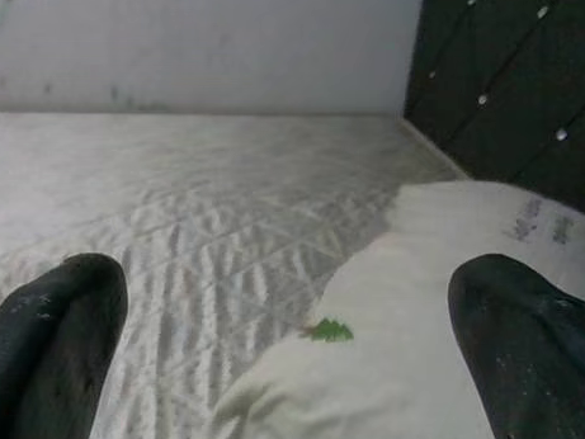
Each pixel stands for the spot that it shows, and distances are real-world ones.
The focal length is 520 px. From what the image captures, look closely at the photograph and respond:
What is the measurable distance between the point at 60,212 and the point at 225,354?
48.6cm

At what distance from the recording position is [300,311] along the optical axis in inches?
28.15

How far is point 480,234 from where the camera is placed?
1.958ft

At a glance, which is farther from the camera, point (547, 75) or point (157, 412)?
point (547, 75)

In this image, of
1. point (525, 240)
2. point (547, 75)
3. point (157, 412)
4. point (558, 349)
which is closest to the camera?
point (558, 349)

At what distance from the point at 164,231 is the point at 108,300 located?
31.86 inches

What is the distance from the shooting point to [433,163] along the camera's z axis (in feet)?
4.16

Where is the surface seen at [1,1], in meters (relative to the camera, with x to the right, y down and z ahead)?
(-0.758, -0.568, 1.321)

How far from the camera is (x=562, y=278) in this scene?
0.54 metres

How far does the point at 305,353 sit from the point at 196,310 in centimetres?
28.2

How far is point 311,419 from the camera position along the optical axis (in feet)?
1.38

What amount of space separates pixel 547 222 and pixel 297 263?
358mm

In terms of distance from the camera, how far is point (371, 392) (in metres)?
0.41

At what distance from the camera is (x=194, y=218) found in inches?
36.54

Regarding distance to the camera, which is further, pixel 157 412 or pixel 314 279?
pixel 314 279

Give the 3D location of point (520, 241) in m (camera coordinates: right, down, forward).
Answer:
(0.254, 0.026, 0.589)

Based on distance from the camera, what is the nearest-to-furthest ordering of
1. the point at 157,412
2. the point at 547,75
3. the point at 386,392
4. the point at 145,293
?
the point at 386,392, the point at 157,412, the point at 145,293, the point at 547,75

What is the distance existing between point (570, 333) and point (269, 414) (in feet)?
1.35

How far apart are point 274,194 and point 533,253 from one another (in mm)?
569

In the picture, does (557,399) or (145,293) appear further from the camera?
(145,293)

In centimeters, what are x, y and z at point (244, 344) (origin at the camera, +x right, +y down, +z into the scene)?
(-6.1, 16.0, 64.1)

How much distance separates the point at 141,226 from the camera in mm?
889

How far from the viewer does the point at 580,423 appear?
2.55 inches
